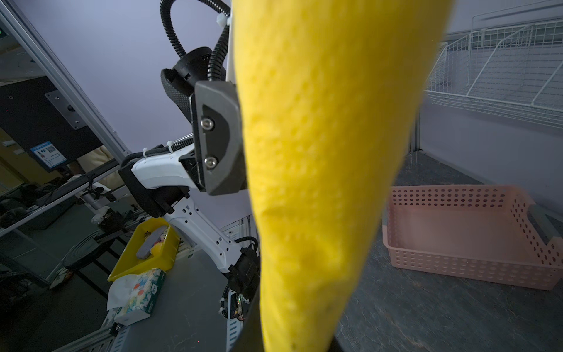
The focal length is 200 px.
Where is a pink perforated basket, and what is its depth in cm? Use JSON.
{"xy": [458, 230], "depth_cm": 51.5}
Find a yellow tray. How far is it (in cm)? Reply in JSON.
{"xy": [124, 268], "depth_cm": 75.9}
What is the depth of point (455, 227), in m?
0.523
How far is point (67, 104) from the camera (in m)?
0.632
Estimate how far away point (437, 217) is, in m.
0.561
